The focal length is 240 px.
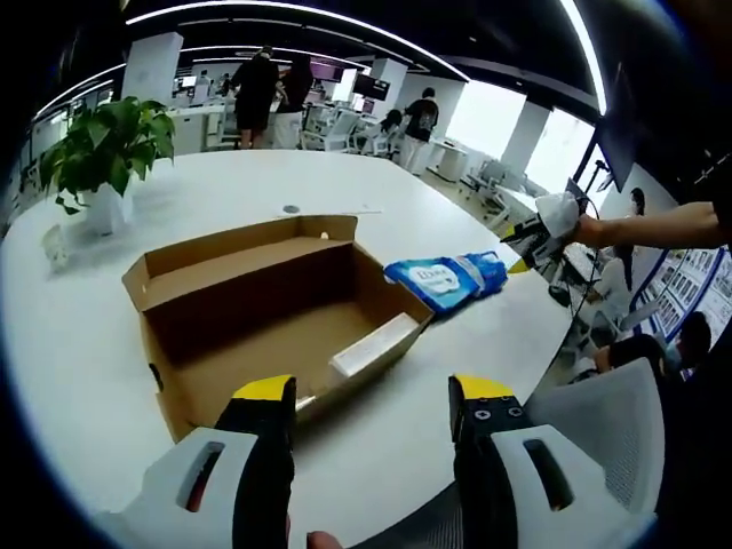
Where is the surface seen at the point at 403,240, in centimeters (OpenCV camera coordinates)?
(6.8, -7.7, 57.4)

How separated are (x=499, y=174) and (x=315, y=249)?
469.0 centimetres

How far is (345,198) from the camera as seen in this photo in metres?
0.671

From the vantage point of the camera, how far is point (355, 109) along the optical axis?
336.9 cm

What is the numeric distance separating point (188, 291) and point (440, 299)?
36.3 centimetres

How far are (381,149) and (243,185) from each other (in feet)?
10.513

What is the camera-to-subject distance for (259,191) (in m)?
0.573

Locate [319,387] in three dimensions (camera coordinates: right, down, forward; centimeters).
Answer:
(-6.4, 13.4, 25.6)

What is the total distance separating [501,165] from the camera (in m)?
3.815

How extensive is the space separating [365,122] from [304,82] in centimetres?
121.9

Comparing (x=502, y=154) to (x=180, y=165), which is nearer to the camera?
(x=180, y=165)

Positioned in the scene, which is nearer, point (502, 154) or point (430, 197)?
point (430, 197)

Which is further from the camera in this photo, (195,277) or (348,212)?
(348,212)

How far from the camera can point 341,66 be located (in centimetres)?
254.8

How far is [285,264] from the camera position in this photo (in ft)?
0.902

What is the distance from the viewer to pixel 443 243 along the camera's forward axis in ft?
2.061

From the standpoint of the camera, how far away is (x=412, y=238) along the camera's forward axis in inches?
23.47

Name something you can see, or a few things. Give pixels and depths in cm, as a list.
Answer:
- pack [448,278]: 44.3 cm
- open box [275,315]: 30.8 cm
